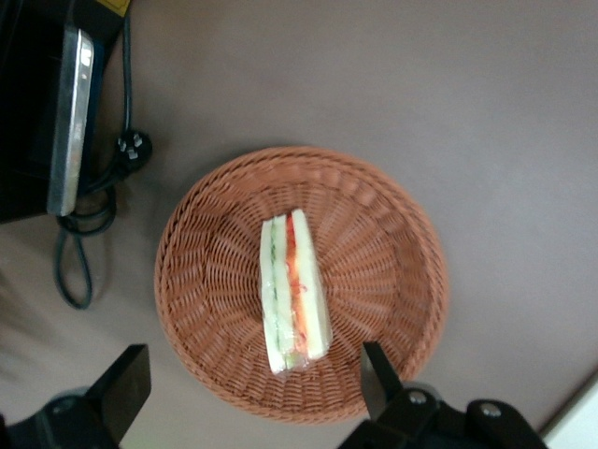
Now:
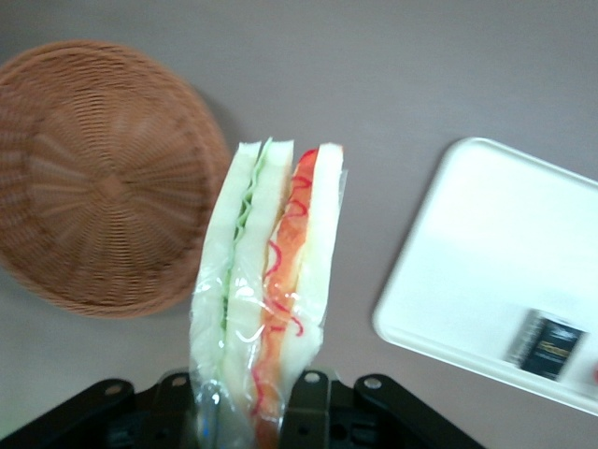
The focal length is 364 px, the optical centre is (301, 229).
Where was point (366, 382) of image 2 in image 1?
on the gripper
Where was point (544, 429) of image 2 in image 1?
out of view
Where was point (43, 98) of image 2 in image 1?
[254, 186]
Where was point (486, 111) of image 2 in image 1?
out of view
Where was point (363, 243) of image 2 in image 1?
[536, 381]
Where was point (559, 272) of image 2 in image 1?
out of view
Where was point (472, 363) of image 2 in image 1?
out of view
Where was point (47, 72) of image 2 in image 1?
[273, 167]
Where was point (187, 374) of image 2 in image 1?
on the gripper
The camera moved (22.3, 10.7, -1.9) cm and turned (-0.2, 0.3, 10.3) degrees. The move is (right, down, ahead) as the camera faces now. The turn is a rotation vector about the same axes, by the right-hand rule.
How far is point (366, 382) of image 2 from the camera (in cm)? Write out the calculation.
Same point in image 1: it moves with the camera, so can't triangulate
Depth by eye ≈ 11.2 cm
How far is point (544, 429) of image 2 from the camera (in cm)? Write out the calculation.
Same point in image 1: out of view, so can't triangulate
Depth by eye ≈ 48.5 cm
